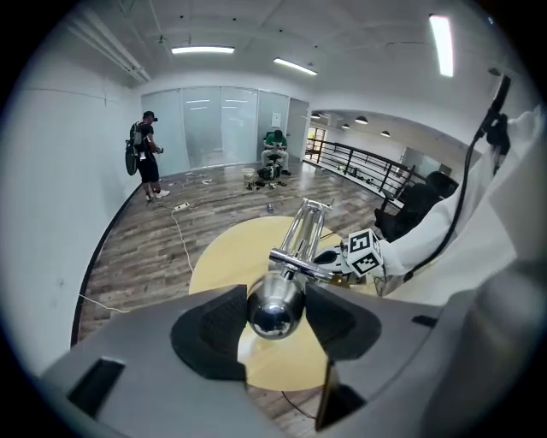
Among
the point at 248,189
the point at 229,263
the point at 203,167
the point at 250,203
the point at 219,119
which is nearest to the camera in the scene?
the point at 229,263

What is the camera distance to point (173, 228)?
1.486 metres

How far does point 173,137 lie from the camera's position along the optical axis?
270.4 centimetres

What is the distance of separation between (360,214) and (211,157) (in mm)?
4354

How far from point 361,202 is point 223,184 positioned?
3.143 meters

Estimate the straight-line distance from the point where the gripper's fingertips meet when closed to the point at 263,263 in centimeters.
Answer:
32.7

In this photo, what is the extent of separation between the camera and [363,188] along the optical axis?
338.8 cm

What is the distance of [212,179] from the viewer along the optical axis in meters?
2.924

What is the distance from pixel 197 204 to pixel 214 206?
34.0 cm

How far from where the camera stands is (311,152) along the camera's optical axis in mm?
5488

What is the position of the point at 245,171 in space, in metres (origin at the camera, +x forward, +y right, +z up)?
(2.849, -0.712, 1.123)

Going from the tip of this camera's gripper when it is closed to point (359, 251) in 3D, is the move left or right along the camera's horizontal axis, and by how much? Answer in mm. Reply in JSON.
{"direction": "right", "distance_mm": 175}

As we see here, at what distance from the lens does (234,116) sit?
10.569 ft

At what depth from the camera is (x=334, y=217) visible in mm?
2038

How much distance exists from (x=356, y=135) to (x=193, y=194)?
8.667 metres

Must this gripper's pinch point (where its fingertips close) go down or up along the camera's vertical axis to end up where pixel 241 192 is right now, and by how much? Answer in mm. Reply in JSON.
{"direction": "up", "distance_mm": 600}

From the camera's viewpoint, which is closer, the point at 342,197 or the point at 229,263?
the point at 229,263

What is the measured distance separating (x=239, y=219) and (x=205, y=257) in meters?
1.407

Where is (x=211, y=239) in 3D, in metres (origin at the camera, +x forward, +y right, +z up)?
(1.439, -0.777, -0.234)

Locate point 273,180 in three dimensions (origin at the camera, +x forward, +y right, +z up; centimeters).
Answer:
(311.2, -8.0, 98.4)

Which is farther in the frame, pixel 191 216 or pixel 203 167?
pixel 203 167

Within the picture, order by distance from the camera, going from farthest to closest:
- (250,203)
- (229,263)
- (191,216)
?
(250,203)
(191,216)
(229,263)

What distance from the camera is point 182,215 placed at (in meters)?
1.722

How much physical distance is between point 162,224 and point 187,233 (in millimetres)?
531

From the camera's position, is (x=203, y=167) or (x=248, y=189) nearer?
(x=248, y=189)

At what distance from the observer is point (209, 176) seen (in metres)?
3.070

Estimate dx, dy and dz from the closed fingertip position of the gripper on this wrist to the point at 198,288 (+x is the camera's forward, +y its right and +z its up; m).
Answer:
(0.205, -0.233, -0.148)
